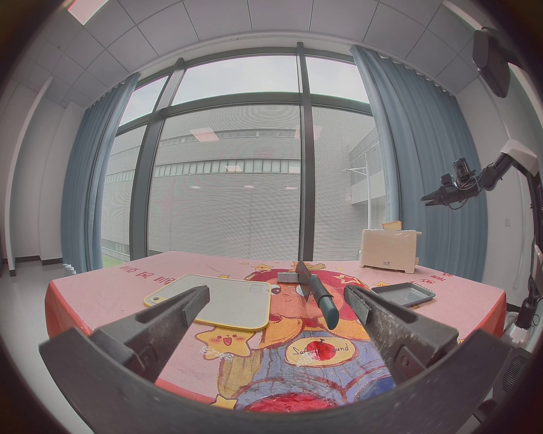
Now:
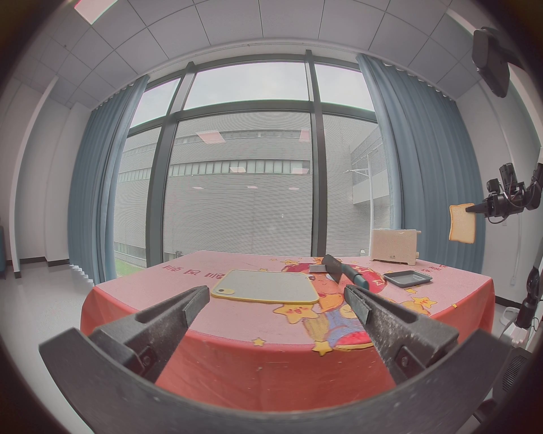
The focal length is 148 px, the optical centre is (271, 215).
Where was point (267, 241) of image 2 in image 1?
[250, 242]
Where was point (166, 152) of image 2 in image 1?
[150, 151]
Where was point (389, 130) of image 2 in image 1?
[385, 122]
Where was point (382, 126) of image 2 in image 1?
[378, 120]
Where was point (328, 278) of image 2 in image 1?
[297, 291]
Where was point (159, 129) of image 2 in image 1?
[144, 126]
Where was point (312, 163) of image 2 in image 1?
[301, 161]
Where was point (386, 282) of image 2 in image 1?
hidden
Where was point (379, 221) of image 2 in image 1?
[376, 221]
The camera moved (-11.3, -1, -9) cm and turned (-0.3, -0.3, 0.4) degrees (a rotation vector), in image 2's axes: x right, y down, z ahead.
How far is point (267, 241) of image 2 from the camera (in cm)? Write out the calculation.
In image 1: (250, 242)
Lens distortion: small
Without the rotation = (250, 242) rotated by (0.3, 0.3, -0.4) degrees = (251, 241)
Shift in x = 251 - 267 = -16 px
Pixels from centre = 251 - 271 = -20 px
Depth = (focal length · move right - pixels from centre · move ahead) / shift = (148 · (-11.3) - (-20) · (-9)) / (-16) = (-1672.4 - 180) / (-16) = -1852.4 / (-16) = 115.8 cm
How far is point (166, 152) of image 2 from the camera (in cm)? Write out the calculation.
In image 1: (150, 151)
Lens distortion: too large to triangulate
Depth by eye ≈ 120.9 cm
